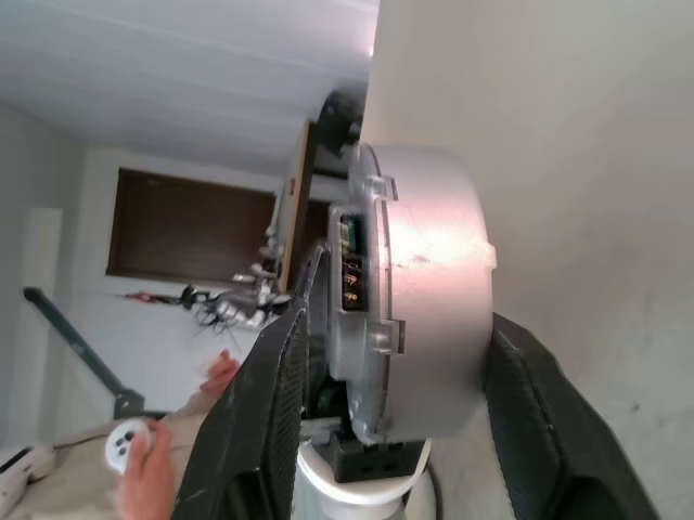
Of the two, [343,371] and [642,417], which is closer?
[343,371]

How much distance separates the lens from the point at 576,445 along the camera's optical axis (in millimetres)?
63

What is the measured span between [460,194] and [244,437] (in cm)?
6.6

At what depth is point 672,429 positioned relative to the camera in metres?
0.148

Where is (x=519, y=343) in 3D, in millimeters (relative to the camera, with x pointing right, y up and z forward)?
(33, -16, 79)

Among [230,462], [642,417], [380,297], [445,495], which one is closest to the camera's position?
[230,462]

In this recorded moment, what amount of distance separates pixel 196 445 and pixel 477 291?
0.192 ft

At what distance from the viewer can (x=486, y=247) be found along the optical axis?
0.090 meters

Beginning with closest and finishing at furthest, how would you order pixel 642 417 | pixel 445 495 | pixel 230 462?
pixel 230 462 < pixel 642 417 < pixel 445 495

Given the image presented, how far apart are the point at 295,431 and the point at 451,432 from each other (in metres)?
0.039

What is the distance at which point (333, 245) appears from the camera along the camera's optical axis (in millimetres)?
100

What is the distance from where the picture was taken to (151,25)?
105.2 centimetres

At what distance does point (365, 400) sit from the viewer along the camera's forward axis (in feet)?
0.314

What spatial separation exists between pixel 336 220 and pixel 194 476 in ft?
0.202

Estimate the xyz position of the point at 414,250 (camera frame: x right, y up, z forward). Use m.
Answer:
(0.015, 0.002, 0.087)

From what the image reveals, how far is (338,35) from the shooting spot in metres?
1.003

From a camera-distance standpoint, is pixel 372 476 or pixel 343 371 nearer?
pixel 343 371

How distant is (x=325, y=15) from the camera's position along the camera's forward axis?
0.935m

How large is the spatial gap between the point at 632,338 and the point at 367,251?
13.7 centimetres

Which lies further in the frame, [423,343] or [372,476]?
[372,476]

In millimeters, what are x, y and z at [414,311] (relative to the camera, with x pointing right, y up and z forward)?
(14, -10, 84)

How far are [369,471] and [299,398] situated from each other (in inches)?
4.27

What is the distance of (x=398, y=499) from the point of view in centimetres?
18.8
